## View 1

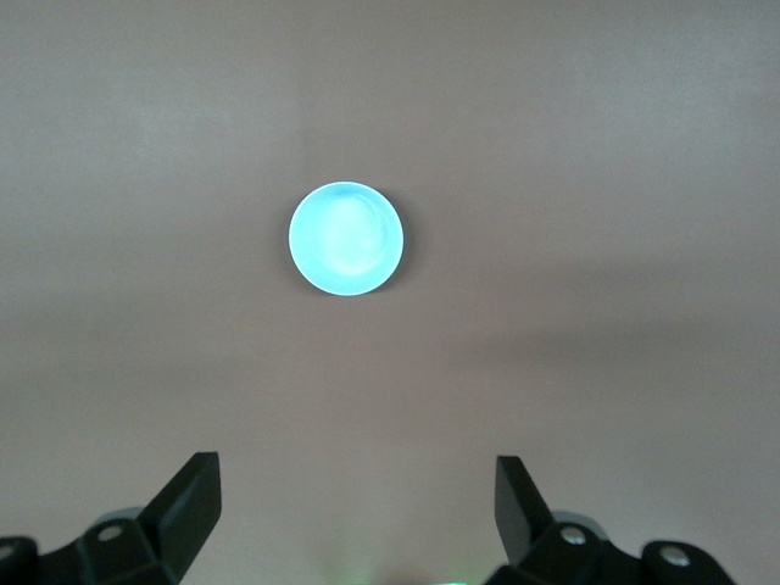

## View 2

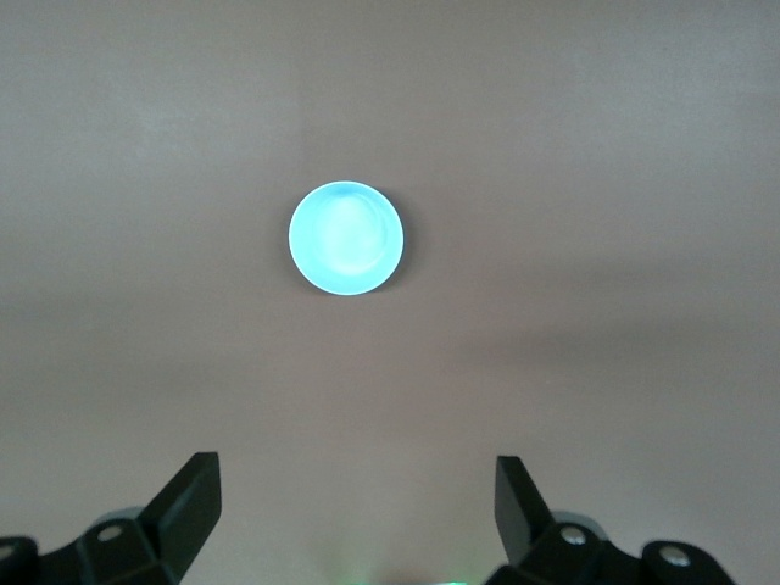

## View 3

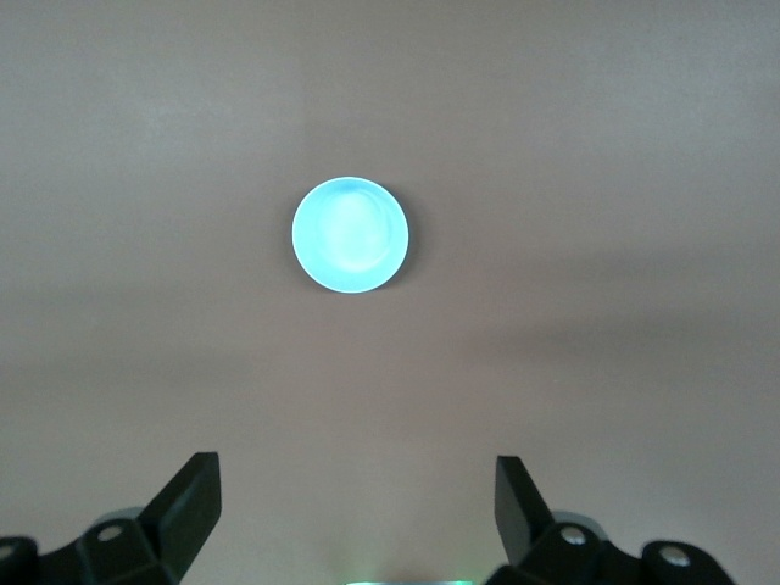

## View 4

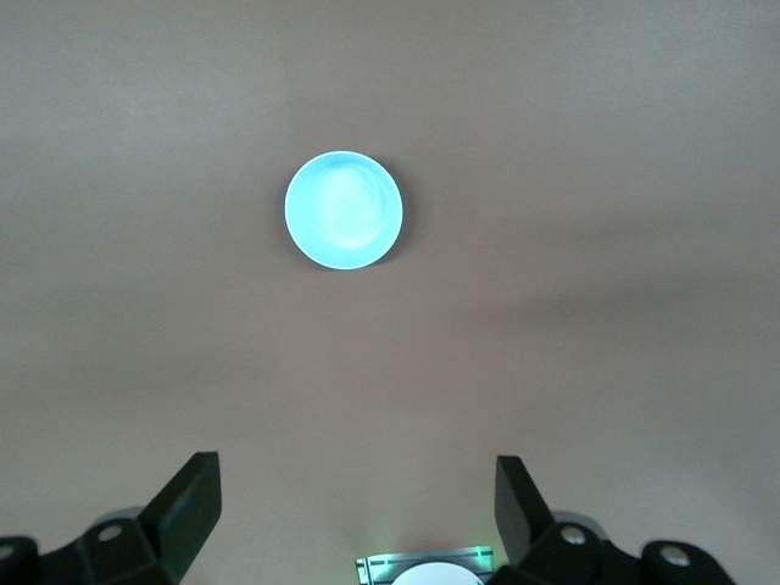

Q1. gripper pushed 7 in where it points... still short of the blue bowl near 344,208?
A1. yes

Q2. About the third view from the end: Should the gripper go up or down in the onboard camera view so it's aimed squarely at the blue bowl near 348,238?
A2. up

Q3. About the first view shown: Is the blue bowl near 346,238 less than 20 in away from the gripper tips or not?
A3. yes

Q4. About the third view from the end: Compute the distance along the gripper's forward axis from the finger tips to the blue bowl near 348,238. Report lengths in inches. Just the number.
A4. 15

